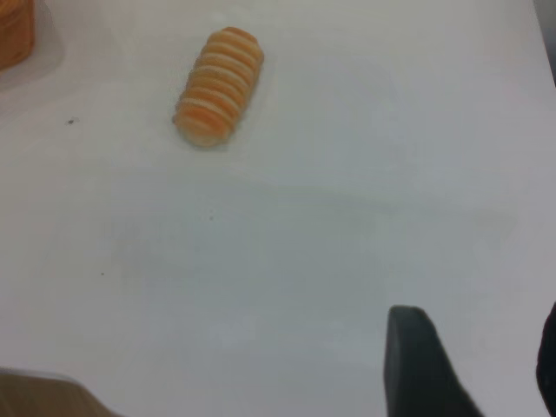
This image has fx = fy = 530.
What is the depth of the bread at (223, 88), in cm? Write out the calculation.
Physical size ≈ 6.5 cm
Opposite edges: (189, 74), (249, 100)
Size in the image = sqrt((249 - 189)^2 + (100 - 74)^2) = 65 px
Distance = focal length * physical size / size in the image = 530 * 6.5 / 65 = 53.0 cm
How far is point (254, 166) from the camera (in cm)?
51.8
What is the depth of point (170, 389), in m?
0.41
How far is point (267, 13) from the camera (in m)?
0.63
